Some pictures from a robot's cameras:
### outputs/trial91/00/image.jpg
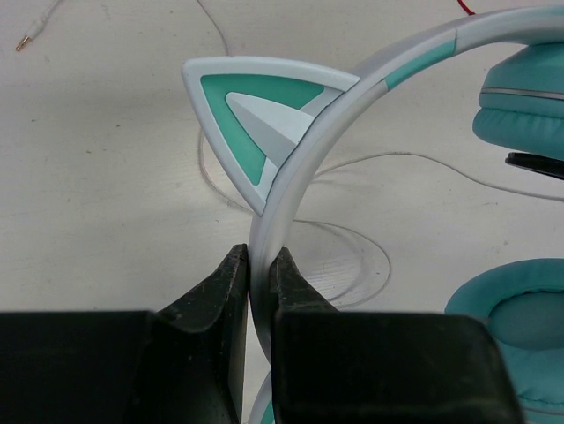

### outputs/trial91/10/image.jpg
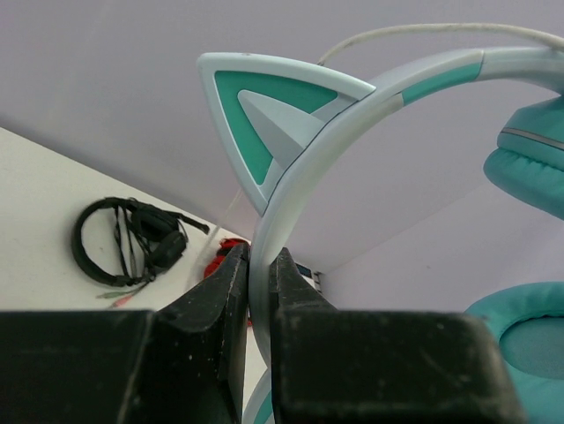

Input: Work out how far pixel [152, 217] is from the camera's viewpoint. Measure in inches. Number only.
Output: 25
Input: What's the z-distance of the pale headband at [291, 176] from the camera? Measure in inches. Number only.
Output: 4
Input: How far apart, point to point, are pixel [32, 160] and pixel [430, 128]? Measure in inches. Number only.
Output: 30
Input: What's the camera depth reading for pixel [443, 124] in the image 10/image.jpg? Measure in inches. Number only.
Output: 27
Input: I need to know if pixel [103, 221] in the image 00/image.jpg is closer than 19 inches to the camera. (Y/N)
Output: Y
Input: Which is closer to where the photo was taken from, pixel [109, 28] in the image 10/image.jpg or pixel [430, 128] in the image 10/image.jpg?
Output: pixel [109, 28] in the image 10/image.jpg
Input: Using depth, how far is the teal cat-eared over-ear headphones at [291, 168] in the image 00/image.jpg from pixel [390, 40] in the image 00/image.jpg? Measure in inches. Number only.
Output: 13
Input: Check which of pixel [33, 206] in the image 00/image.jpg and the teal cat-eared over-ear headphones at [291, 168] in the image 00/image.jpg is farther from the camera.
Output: pixel [33, 206] in the image 00/image.jpg
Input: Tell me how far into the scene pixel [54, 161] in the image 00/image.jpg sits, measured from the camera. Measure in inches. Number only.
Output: 11
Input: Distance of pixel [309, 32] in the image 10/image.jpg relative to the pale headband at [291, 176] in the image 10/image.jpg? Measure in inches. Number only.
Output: 20
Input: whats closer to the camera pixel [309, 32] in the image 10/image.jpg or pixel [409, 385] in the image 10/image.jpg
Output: pixel [409, 385] in the image 10/image.jpg
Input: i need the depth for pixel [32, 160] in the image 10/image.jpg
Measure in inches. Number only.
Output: 24
